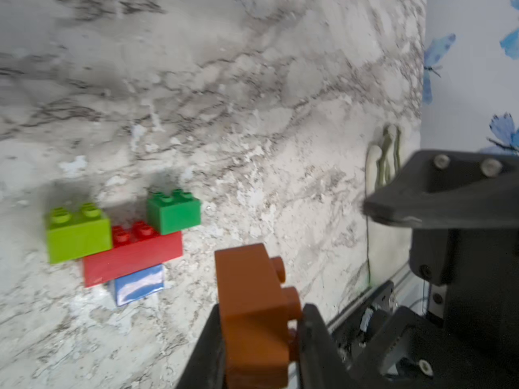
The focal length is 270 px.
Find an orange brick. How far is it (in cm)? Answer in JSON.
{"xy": [245, 283], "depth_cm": 8.4}
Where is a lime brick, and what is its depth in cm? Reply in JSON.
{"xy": [78, 236], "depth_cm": 16.0}
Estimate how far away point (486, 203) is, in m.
0.084
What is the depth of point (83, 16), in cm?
17.8
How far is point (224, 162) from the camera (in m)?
0.261
